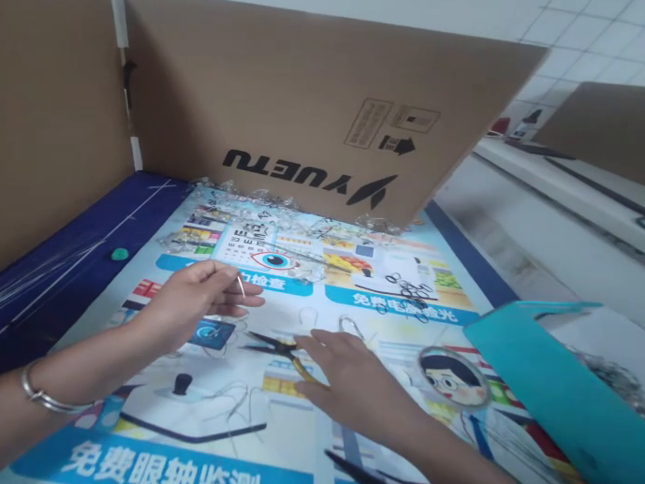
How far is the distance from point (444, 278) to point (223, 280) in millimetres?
462

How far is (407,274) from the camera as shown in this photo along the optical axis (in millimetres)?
599

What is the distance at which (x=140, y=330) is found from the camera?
8.95 inches

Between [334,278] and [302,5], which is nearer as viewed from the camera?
[334,278]

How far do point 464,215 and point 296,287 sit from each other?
2.301 feet

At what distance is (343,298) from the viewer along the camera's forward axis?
49.6 cm

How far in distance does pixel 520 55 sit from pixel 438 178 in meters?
0.250

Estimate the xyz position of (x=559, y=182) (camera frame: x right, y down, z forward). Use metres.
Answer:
(0.483, -0.175, 0.722)

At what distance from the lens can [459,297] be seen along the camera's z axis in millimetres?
593

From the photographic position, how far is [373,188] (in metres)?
0.621

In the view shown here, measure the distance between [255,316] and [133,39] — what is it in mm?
654

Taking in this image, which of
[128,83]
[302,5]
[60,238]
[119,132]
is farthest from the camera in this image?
[302,5]

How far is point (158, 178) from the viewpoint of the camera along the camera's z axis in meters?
0.640

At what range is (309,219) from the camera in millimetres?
608

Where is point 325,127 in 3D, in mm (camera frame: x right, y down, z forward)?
(6, -282, 525)

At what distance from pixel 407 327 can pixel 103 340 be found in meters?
0.397

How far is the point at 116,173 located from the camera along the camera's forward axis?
1.805ft

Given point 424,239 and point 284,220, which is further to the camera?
point 424,239

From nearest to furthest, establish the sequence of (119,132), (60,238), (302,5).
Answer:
(60,238) → (119,132) → (302,5)

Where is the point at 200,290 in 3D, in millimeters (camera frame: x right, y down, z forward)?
(-112, 60, 266)

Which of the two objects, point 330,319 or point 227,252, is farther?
point 227,252

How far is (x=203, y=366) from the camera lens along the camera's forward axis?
1.115 feet

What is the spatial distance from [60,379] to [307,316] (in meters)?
0.295
